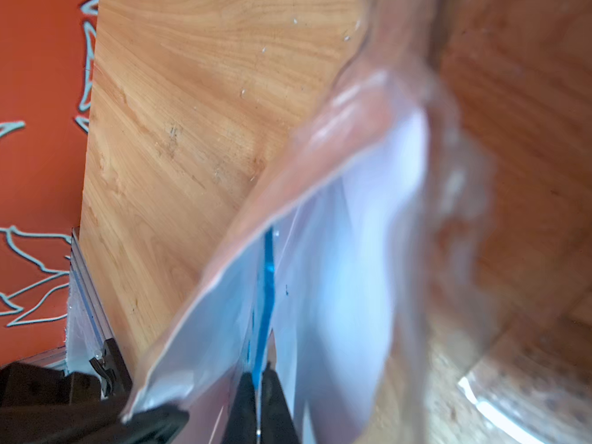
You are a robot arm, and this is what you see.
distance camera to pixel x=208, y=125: 7.8 in
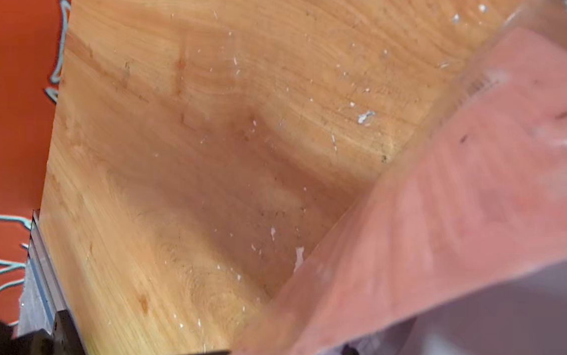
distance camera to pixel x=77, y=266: 16.1 in
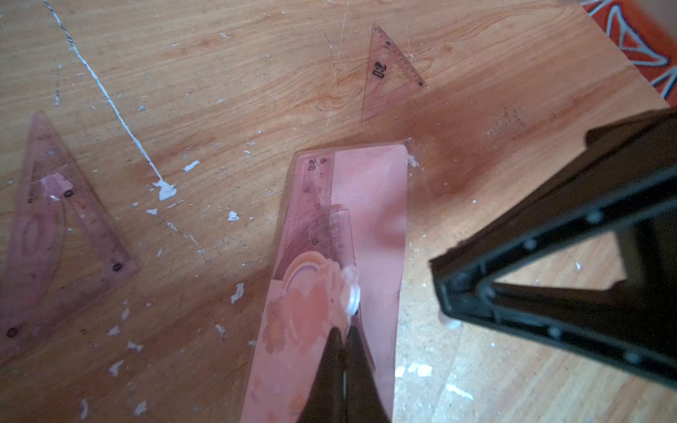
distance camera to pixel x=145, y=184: 5.8 in
